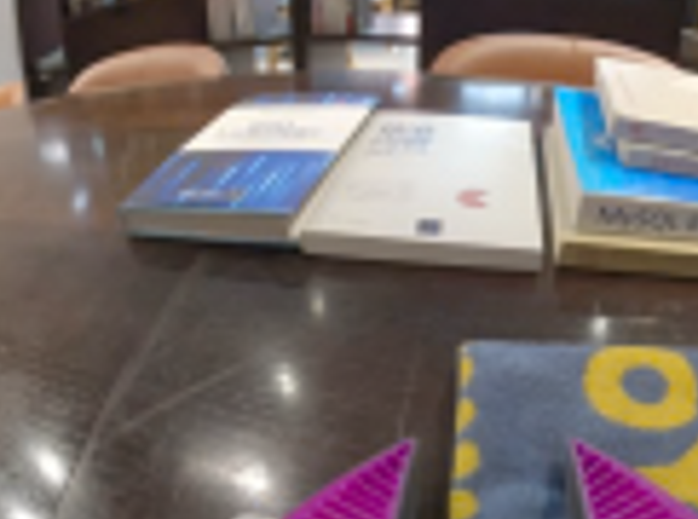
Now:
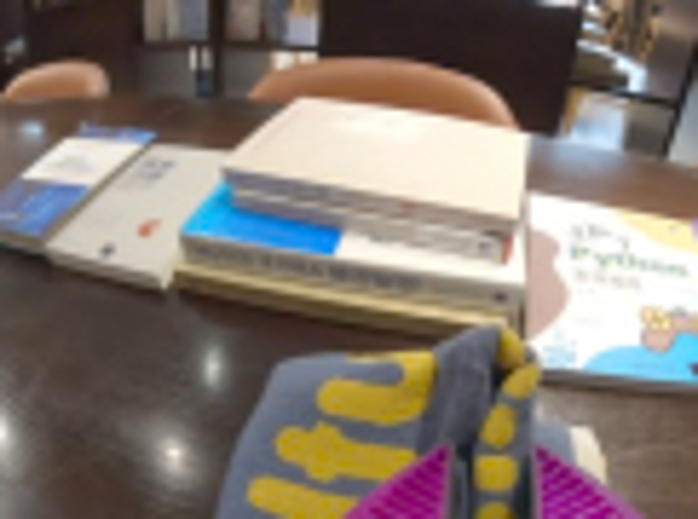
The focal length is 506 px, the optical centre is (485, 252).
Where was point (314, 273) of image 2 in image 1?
out of view
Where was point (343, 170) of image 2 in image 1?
out of view
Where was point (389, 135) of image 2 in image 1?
out of view
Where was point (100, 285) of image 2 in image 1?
[426, 274]
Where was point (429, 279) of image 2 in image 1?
out of view
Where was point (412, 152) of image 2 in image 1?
out of view
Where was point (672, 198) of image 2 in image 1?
out of view
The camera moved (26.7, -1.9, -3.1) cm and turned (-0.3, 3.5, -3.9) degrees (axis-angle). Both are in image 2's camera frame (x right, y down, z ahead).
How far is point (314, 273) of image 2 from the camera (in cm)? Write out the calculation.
Same point in image 1: out of view, so can't triangulate
Depth by eye ≈ 33.9 cm
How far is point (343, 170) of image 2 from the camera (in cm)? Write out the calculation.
Same point in image 1: out of view, so can't triangulate
Depth by eye ≈ 35.8 cm
